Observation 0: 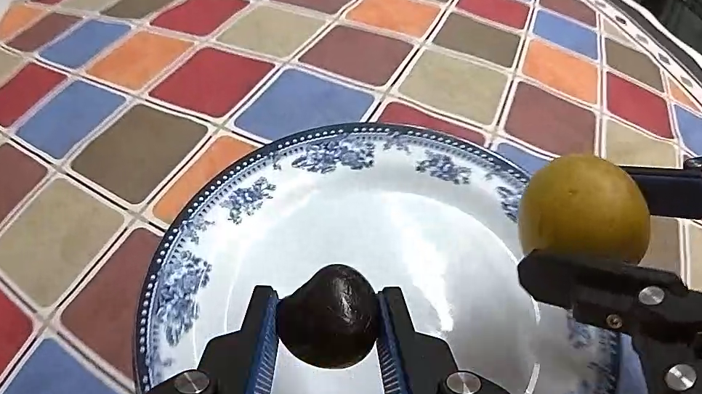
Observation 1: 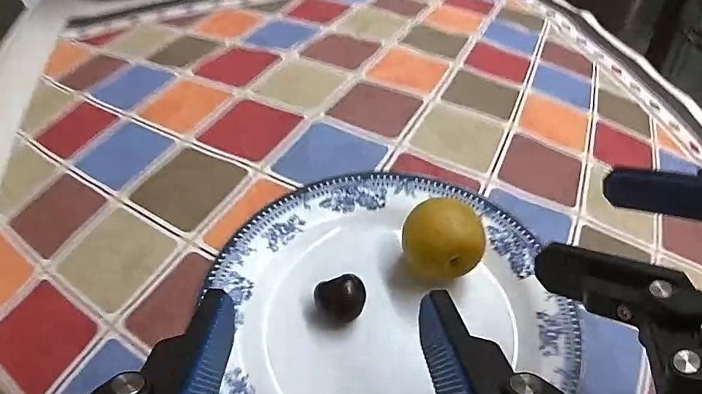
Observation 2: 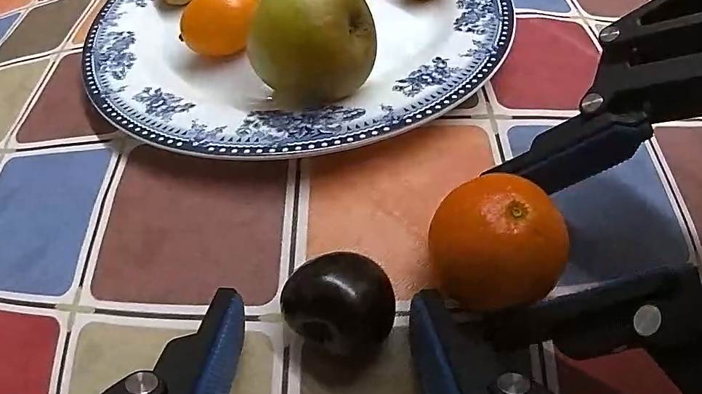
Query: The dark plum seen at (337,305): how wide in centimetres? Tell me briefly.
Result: I'd put it at 2.9 cm.
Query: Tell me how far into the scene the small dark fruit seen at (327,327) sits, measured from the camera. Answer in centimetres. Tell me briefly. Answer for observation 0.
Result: 10.7 cm.
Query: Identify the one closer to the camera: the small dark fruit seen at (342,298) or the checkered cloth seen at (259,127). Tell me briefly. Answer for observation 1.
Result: Going with the small dark fruit.
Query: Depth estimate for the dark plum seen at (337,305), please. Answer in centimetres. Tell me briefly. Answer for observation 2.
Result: About 10.6 cm.
